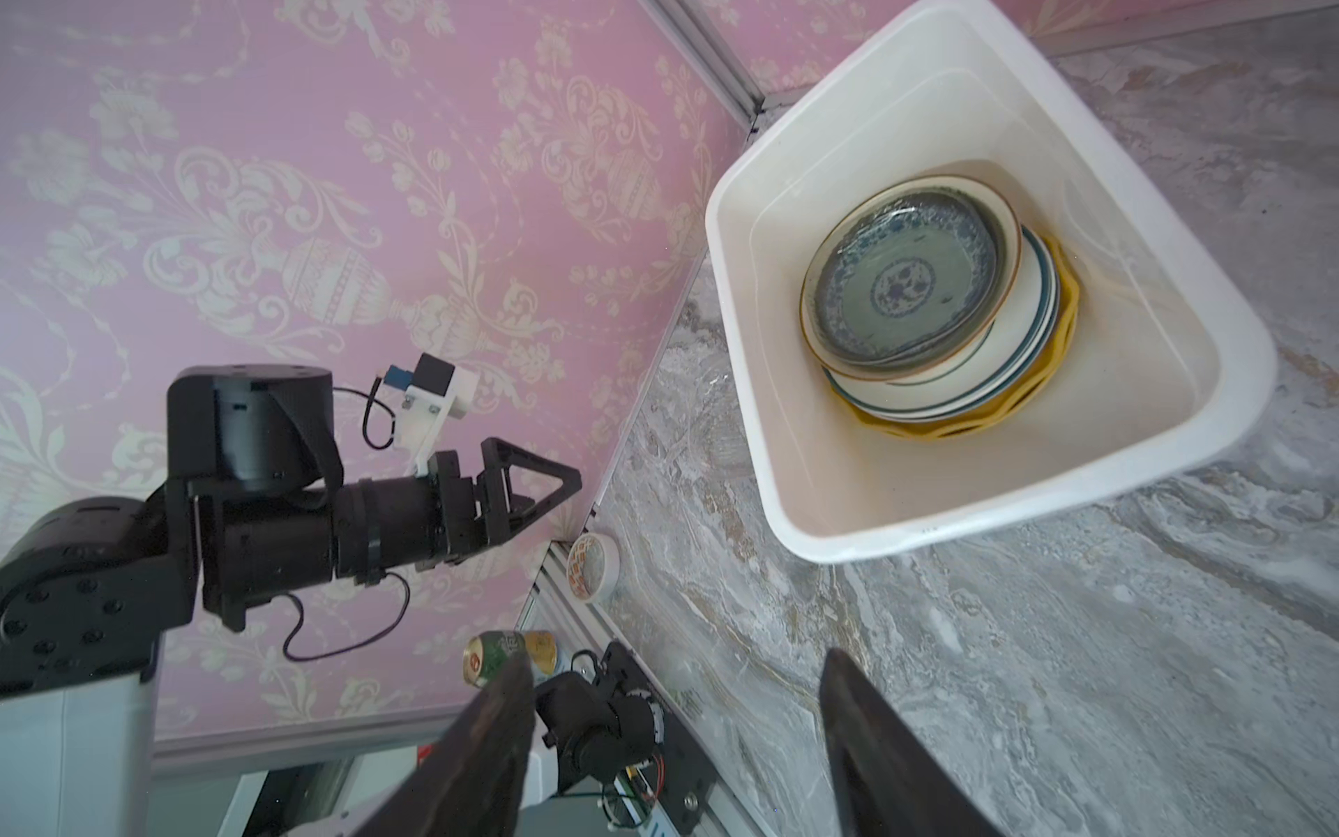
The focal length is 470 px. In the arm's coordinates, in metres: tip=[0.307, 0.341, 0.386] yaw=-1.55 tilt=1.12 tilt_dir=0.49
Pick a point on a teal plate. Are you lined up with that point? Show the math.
Teal plate: pixel (905, 283)
Where the gripper would land if lowered vertically: (1018, 660)
Gap right in the image ~ 0.008 m, after correcting for the viewing angle (in raw pixels, the point is left of the landing spot)
Gap up in the image ~ 0.277 m
Image right, in the arm's axes = (cos(yaw), sin(yaw)) = (cos(-1.55), sin(-1.55)) = (0.021, -1.000)
Image up, in the arm's axes = (-sin(yaw), cos(yaw)) = (1.000, 0.021)
Move = gap right * image right + gap up * image up = 0.008 * (0.021, -1.000) + 0.277 * (1.000, 0.021) = (0.277, -0.002) m
New position = tip + move = (0.307, 0.341) + (0.277, -0.002) = (0.584, 0.339) m
Length of the move = sqrt(0.277**2 + (-0.002)**2) = 0.277 m
Lined up (within 0.02 m)? 0.277 >= 0.02, so no
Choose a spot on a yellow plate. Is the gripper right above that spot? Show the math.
Yellow plate: pixel (1065, 311)
Where the gripper would land if lowered vertically: (1018, 660)
Gap right in the image ~ 0.098 m
Gap up in the image ~ 0.208 m
Image right, in the arm's axes = (cos(yaw), sin(yaw)) = (cos(-1.55), sin(-1.55)) = (0.021, -1.000)
Image up, in the arm's axes = (-sin(yaw), cos(yaw)) = (1.000, 0.021)
Move = gap right * image right + gap up * image up = 0.098 * (0.021, -1.000) + 0.208 * (1.000, 0.021) = (0.210, -0.094) m
New position = tip + move = (0.307, 0.341) + (0.210, -0.094) = (0.517, 0.247) m
Length of the move = sqrt(0.210**2 + (-0.094)**2) = 0.230 m
Lined up (within 0.02 m)? 0.230 >= 0.02, so no
